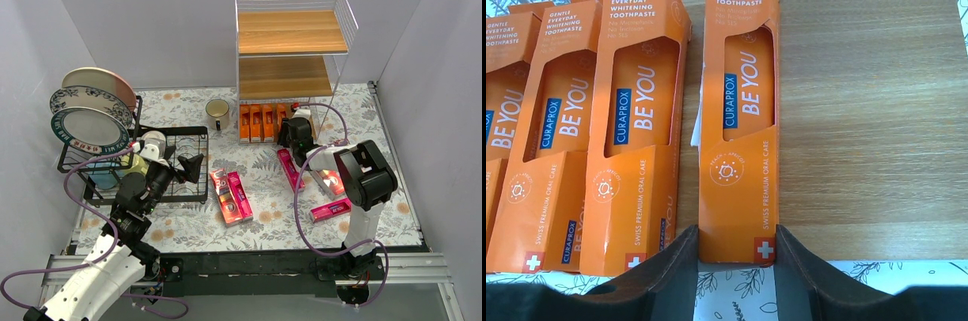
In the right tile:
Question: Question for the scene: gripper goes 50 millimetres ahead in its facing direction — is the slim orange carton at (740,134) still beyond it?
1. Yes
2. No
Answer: 2. No

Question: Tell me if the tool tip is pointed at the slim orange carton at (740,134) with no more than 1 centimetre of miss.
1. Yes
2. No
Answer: 2. No

